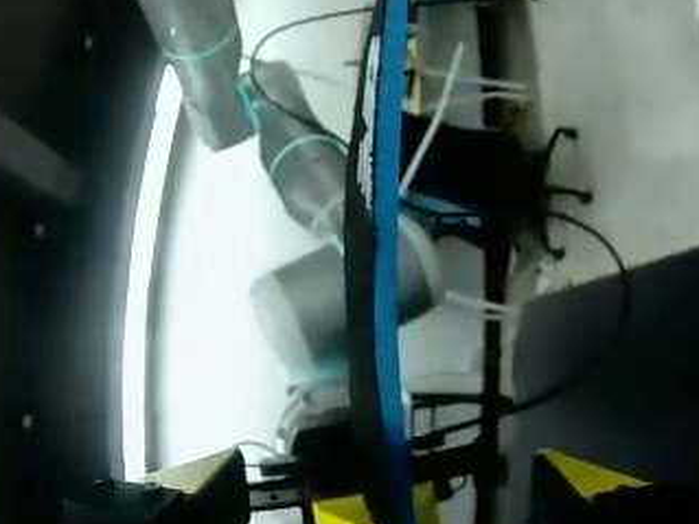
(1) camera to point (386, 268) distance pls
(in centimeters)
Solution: 9.8 cm
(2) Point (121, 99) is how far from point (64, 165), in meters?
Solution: 0.844 m
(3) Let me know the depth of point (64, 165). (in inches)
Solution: 98.4 in
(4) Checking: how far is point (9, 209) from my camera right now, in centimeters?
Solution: 239.0 cm
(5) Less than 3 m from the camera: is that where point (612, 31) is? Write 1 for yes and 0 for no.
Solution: 1
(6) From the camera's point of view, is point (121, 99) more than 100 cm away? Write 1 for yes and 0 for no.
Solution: 1
